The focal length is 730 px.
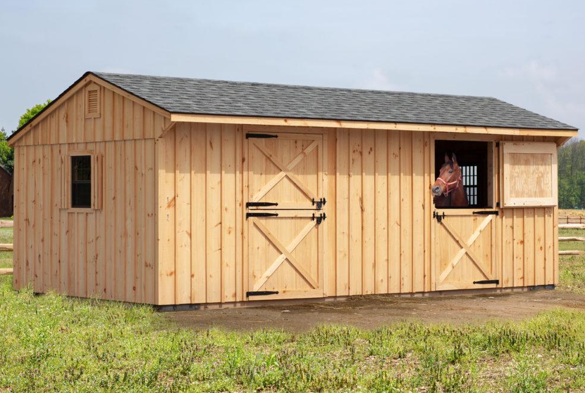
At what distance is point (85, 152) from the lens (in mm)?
11849

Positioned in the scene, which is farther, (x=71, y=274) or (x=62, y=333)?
(x=71, y=274)

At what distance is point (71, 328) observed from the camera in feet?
28.7

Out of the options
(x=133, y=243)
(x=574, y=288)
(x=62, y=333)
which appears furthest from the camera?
(x=574, y=288)

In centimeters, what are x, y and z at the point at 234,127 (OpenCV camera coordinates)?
(-91, -107, 1131)

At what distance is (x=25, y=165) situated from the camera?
12877mm

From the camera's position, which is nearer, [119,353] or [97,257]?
[119,353]

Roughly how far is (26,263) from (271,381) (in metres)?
7.76

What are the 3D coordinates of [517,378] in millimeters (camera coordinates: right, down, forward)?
(1997, 1615, 6535)

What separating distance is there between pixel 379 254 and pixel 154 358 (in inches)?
232

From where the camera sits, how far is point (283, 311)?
11.0 m

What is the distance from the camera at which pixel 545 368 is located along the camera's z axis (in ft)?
22.8

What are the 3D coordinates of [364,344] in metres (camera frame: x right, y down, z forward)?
(0.81, 1.66, 8.24)

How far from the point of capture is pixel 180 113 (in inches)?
409

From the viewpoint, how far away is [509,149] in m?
13.5

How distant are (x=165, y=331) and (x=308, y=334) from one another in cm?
175

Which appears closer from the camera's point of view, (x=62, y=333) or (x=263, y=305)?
(x=62, y=333)

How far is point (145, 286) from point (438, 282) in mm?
5210

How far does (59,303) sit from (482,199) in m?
8.52

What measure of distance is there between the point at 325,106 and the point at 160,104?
10.1 feet

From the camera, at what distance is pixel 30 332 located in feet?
27.0

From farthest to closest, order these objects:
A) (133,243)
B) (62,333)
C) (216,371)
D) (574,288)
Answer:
1. (574,288)
2. (133,243)
3. (62,333)
4. (216,371)

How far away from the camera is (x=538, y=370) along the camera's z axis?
6892mm
